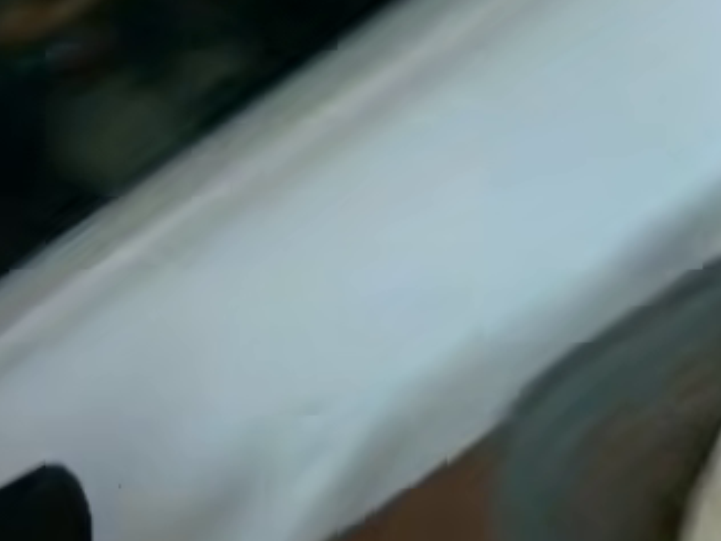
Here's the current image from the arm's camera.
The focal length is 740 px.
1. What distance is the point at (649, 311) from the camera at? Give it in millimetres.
379 mm, roughly.
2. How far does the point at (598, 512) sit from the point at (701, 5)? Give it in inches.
They're about 13.5 in apart.
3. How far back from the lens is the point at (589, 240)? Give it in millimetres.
590 mm from the camera.
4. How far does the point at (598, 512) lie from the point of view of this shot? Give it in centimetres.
About 42.1 cm.
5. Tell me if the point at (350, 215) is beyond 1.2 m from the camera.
No.
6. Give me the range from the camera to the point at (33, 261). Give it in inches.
Depth: 20.8 in.
